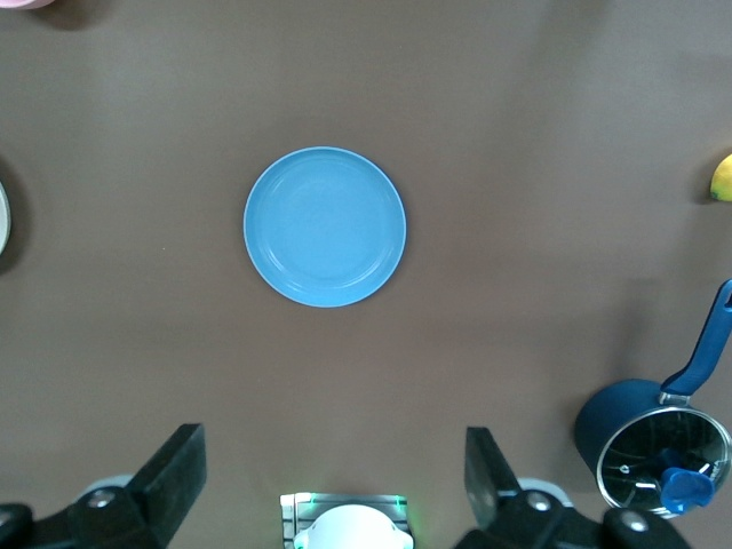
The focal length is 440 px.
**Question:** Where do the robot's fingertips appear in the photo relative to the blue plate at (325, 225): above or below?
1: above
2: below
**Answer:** 2

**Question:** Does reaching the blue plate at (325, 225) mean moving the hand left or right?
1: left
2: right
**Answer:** 1

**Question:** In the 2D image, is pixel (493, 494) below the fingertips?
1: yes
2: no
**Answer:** 1

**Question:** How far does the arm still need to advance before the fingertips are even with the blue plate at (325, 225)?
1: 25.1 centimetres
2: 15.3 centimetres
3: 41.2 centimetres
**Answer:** 3

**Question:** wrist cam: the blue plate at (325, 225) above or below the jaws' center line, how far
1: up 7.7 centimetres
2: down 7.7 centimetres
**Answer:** 1

